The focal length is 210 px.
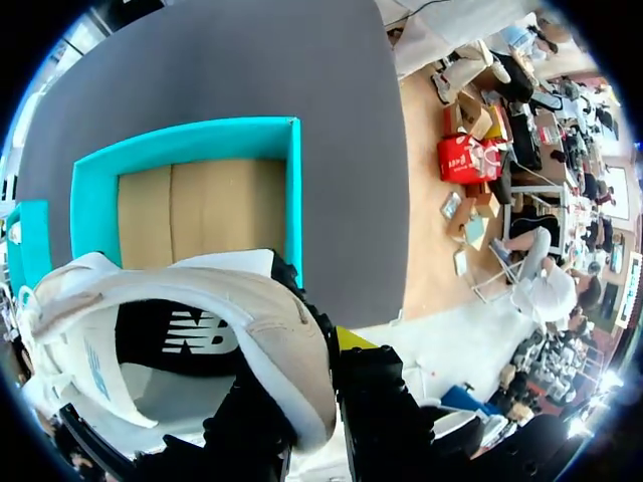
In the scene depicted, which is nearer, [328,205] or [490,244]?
[328,205]

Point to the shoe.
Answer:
[272,312]

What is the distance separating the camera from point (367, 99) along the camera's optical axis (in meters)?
0.349

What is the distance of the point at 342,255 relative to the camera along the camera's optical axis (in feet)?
1.255

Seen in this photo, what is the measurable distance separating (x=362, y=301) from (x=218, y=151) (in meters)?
0.370

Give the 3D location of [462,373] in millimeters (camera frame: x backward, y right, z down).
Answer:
(-1651, 1595, 1419)

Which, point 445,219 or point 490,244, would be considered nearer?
point 445,219

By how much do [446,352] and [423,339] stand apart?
0.422 metres

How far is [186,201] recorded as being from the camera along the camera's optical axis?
30.9cm

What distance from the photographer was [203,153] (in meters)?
0.269

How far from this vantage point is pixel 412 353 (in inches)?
55.70

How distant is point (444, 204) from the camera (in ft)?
4.208

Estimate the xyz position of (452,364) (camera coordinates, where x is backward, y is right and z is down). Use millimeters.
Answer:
(-1564, 1319, 1173)

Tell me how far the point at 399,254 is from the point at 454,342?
69.93 inches

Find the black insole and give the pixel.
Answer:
[192, 336]

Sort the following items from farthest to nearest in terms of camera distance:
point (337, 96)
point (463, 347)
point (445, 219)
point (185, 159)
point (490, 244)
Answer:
1. point (463, 347)
2. point (490, 244)
3. point (445, 219)
4. point (337, 96)
5. point (185, 159)

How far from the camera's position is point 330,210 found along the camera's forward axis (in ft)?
1.204

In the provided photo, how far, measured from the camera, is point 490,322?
5.377 ft

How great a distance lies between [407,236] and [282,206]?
250 millimetres
